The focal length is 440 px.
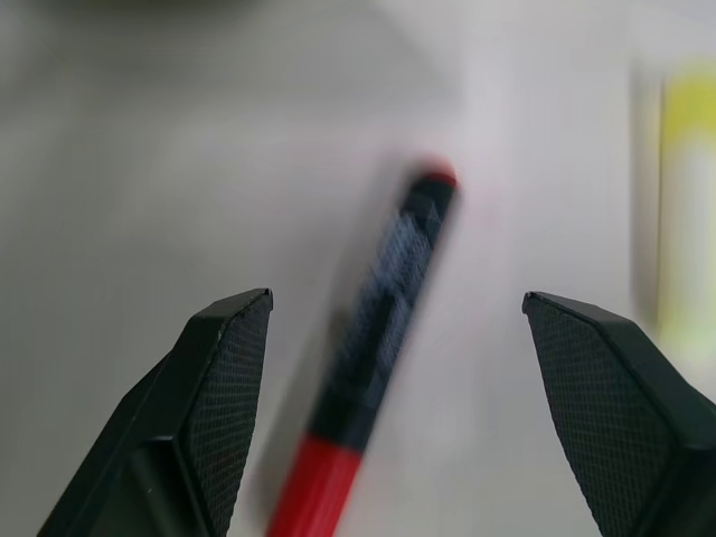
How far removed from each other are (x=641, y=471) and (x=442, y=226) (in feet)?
0.318

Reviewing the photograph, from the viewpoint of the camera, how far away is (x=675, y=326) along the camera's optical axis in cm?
15.2

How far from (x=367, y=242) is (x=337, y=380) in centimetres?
4.9

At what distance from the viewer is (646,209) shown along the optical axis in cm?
16.6

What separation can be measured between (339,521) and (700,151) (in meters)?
0.190

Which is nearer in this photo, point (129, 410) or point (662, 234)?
point (129, 410)

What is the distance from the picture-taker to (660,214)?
0.524ft

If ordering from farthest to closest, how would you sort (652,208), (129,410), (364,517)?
(652,208) > (364,517) > (129,410)

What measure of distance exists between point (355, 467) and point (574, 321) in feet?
0.252

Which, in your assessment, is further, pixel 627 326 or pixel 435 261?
pixel 435 261

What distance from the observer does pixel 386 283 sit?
0.137 metres

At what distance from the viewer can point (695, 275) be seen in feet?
0.508

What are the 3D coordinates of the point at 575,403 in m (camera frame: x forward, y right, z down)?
(0.079, 0.040, 0.024)

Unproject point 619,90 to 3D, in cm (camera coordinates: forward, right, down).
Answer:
(18.5, 11.3, -7.6)

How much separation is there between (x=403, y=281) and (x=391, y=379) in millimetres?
30

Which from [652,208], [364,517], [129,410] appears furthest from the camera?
[652,208]

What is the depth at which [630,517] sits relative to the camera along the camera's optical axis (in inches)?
2.49

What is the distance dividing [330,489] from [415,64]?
157 millimetres

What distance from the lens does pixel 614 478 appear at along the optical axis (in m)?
0.067

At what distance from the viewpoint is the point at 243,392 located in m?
0.081

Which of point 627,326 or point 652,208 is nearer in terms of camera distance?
point 627,326

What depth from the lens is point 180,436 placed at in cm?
5.8

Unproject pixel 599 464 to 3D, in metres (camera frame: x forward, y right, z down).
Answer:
(0.071, 0.040, 0.032)
